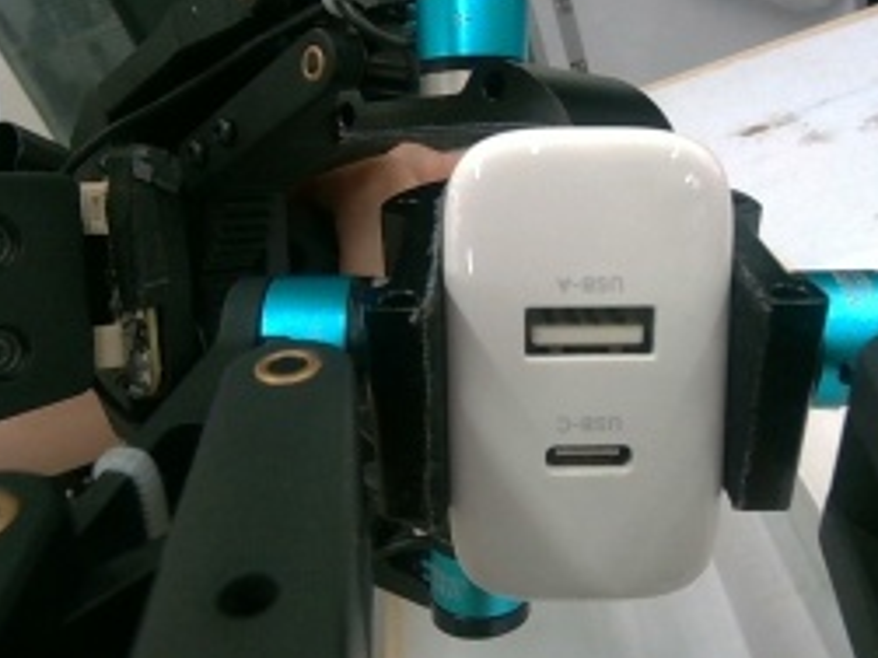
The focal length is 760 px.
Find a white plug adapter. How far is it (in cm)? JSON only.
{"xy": [589, 208], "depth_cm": 8.9}
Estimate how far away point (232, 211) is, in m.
0.140
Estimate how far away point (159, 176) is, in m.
0.135
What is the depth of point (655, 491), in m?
0.094
